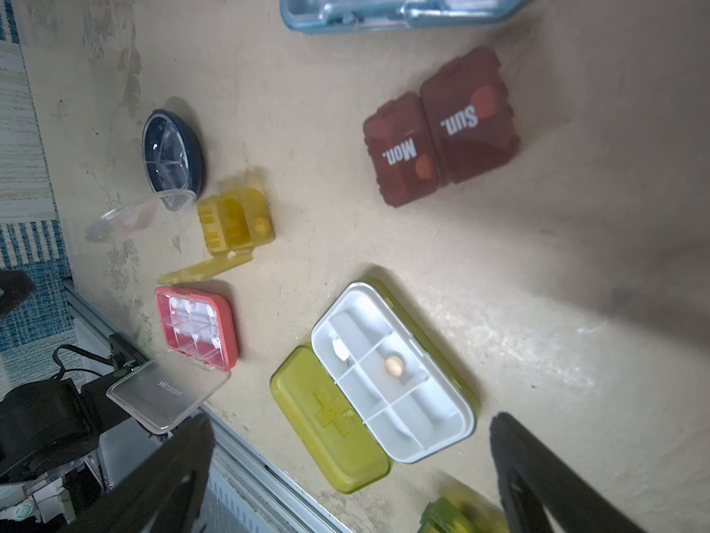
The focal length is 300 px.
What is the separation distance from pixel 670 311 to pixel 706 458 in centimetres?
5.6

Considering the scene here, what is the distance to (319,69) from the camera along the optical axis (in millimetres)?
168

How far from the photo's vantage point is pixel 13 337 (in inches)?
20.95

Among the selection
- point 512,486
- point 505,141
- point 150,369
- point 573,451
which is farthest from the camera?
point 150,369

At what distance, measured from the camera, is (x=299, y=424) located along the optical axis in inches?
9.31

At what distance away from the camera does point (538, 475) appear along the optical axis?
7.4 centimetres

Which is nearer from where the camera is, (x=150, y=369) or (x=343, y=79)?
(x=343, y=79)

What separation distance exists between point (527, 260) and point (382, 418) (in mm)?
114

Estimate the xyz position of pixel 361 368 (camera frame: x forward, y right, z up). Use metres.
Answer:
(0.173, 0.004, -0.055)

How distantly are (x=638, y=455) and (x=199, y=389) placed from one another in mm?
287

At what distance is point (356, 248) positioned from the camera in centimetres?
18.2

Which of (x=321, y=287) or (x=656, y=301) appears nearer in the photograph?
(x=656, y=301)

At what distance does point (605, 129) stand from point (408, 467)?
0.663 feet

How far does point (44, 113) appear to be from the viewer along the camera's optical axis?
425 mm

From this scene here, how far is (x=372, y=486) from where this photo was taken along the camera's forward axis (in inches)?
8.85

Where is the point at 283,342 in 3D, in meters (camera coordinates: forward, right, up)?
(0.241, -0.057, -0.057)

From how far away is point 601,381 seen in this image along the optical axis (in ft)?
0.42

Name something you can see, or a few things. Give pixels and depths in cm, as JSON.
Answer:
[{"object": "yellow-green box", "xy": [373, 374], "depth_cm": 17.1}]
